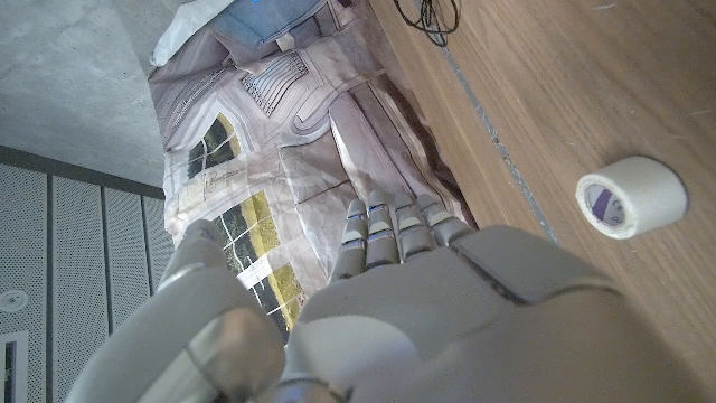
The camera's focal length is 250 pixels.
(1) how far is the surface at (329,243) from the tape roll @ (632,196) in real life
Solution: about 505 millimeters
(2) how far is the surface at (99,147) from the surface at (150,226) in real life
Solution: about 431 millimeters
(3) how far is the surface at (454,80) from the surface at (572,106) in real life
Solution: about 211 millimeters
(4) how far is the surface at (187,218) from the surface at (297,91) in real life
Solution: about 439 millimeters
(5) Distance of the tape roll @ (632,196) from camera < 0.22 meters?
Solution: yep
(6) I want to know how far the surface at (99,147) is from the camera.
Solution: about 1176 millimeters
